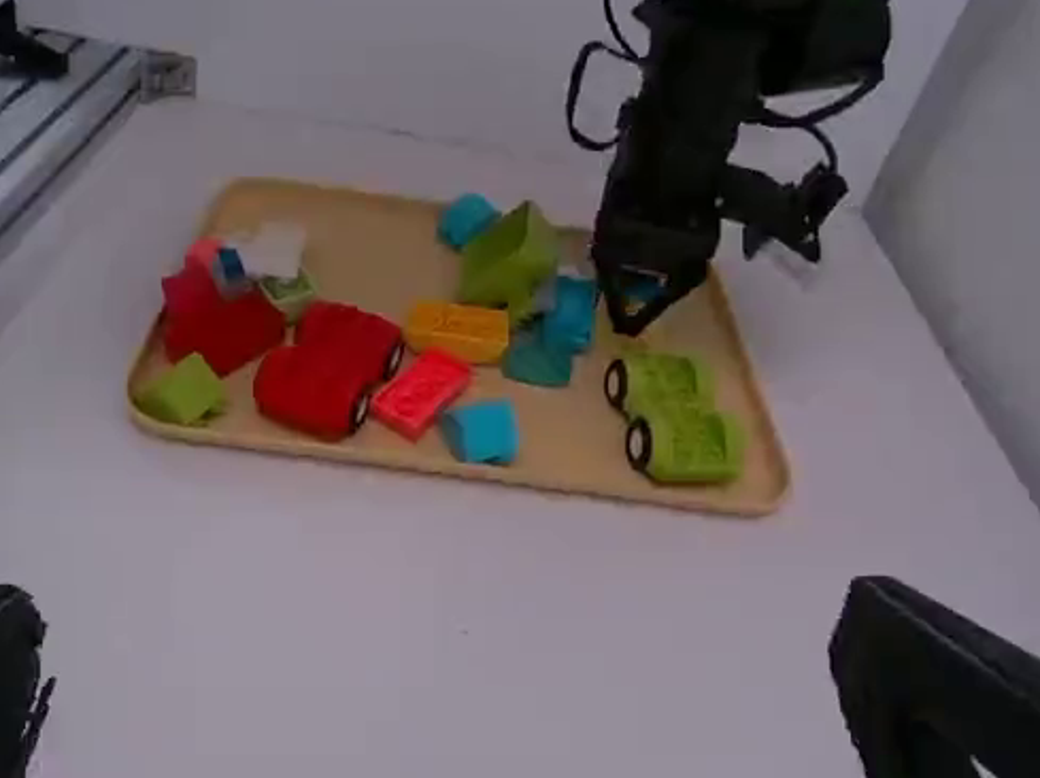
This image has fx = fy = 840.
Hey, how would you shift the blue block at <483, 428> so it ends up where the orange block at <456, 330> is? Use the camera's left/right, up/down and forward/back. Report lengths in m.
left: 0.014; up: 0.052; forward: 0.060
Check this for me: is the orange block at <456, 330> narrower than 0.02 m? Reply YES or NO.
NO
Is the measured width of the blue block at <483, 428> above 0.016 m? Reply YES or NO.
YES
